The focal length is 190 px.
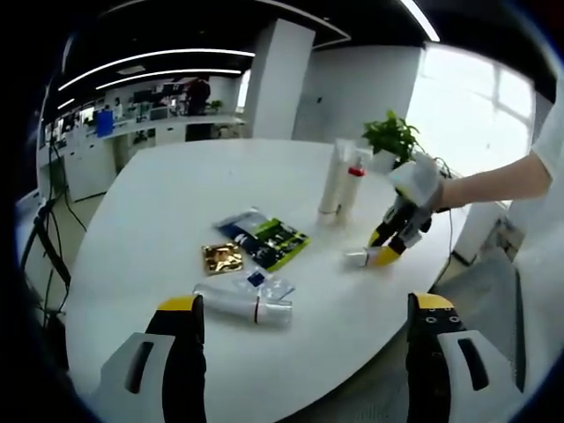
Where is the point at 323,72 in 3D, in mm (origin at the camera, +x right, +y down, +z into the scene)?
(429, -2633, 2632)

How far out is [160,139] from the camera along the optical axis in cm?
159.1

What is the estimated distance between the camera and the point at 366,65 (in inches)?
80.06

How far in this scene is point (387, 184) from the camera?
79.7 centimetres

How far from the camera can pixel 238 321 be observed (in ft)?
0.63

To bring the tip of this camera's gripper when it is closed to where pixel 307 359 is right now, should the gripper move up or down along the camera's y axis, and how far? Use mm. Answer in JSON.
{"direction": "down", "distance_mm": 112}

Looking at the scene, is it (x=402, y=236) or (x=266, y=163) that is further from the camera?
(x=266, y=163)

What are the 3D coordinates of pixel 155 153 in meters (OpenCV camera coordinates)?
(-0.686, -0.300, 0.647)

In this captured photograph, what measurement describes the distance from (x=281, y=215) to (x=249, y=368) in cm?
31.3

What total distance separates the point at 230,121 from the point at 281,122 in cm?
88.6

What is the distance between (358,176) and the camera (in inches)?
14.39

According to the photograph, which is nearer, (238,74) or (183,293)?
(183,293)

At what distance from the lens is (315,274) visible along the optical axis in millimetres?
285

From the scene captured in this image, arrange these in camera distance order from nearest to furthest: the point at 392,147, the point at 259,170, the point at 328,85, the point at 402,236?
the point at 402,236
the point at 259,170
the point at 392,147
the point at 328,85

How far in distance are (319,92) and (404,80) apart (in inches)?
63.39

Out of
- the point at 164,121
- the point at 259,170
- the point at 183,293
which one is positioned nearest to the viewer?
the point at 183,293

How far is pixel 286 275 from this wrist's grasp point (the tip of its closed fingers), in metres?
0.15

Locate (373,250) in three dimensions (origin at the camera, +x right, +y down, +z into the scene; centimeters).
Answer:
(12.9, 5.9, 30.8)

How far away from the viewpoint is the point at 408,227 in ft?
0.89

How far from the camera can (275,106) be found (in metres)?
2.48

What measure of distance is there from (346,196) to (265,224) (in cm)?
18.1

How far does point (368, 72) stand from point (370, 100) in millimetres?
508

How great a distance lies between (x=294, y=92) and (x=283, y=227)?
9.483 ft

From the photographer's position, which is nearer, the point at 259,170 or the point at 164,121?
the point at 259,170

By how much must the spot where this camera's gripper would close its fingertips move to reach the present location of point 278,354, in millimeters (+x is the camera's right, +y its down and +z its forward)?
(-22, 105, 43)

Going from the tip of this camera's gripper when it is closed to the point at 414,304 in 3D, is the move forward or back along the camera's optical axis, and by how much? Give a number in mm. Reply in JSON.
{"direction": "back", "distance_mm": 41}

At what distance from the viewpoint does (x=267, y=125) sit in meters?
2.62
